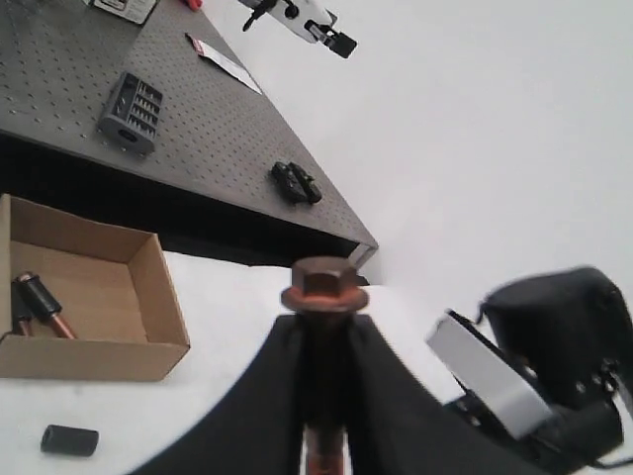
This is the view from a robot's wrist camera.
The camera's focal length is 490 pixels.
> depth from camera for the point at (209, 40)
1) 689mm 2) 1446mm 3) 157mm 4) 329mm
2
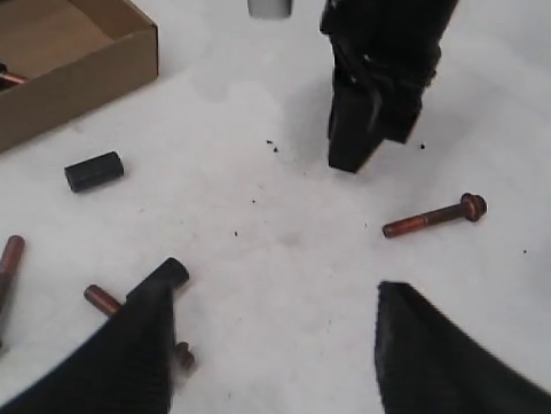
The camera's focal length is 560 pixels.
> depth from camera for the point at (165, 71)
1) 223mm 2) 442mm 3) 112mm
2
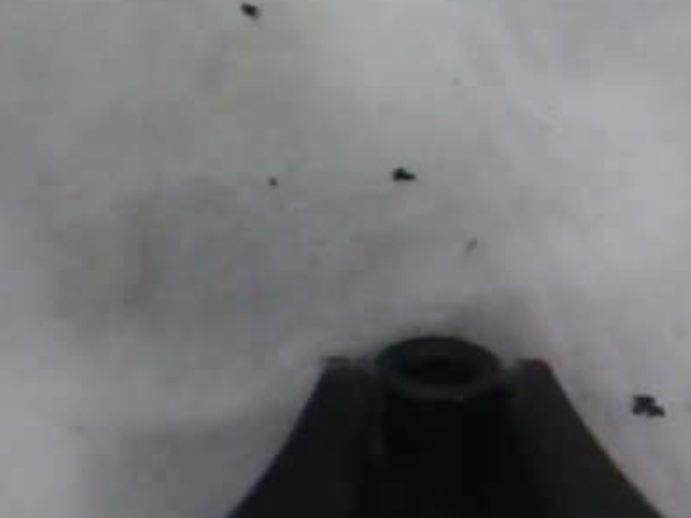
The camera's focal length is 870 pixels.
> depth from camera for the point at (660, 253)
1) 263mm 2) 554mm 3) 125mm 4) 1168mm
3
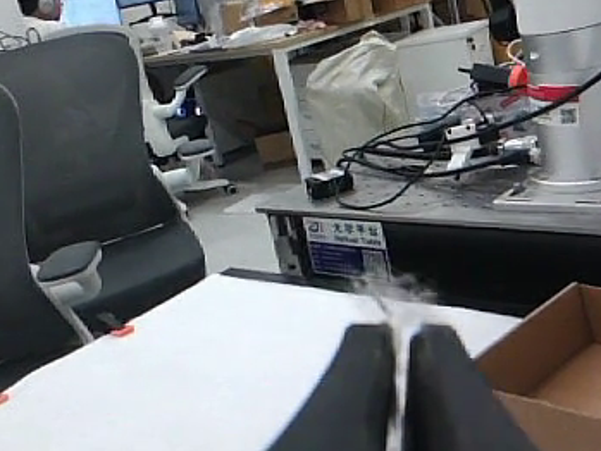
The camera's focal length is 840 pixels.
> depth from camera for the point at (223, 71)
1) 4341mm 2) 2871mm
1
